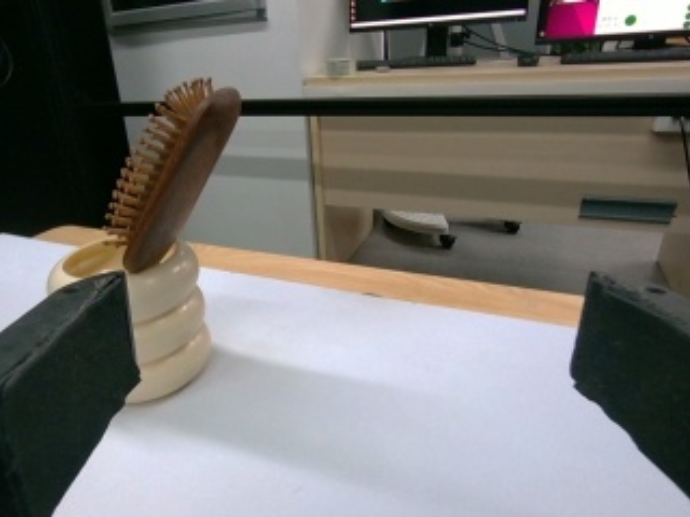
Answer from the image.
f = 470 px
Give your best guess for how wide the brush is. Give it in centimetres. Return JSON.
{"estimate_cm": 4.5}
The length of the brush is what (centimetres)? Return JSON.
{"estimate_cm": 11.6}
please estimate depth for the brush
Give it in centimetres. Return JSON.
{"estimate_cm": 25.2}
